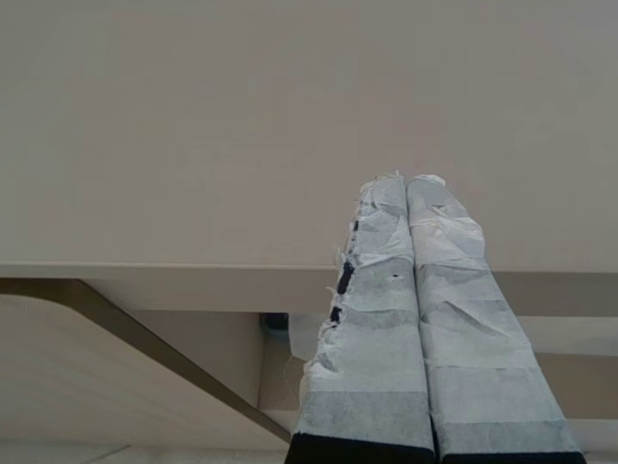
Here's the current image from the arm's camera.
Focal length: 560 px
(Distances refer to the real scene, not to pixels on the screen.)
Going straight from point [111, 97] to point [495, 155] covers 19.0cm.
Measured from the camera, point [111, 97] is 28.7cm away.
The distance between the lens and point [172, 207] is 25.5cm.
